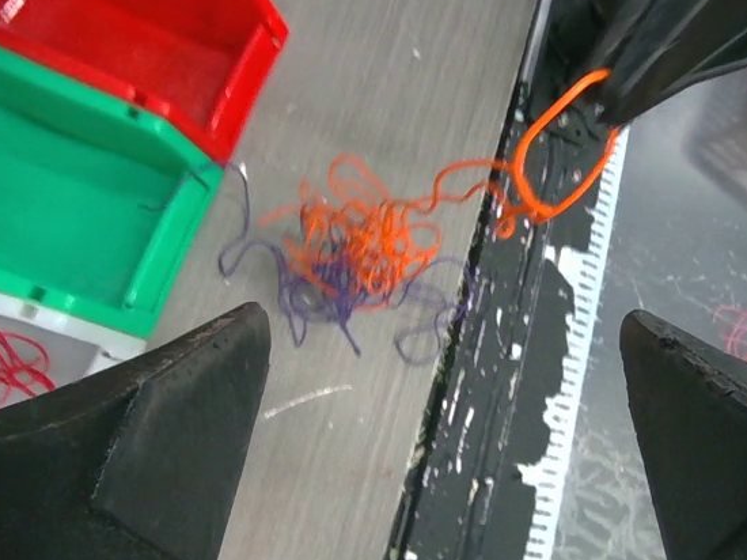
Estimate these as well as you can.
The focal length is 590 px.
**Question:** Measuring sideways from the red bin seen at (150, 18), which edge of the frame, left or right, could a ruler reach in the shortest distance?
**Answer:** left

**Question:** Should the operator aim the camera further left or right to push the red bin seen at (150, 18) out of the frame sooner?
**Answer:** right

